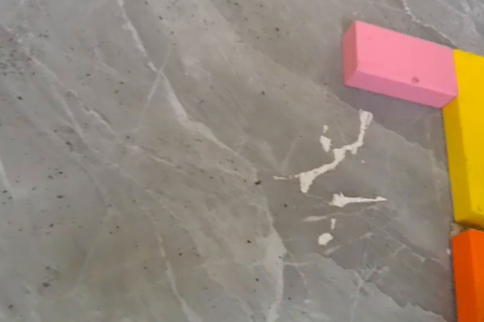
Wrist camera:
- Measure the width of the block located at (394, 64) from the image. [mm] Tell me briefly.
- From the image, the width of the block located at (394, 64) is estimated at 32 mm.
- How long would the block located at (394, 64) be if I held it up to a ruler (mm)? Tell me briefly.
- End to end, the block located at (394, 64) spans about 64 mm.
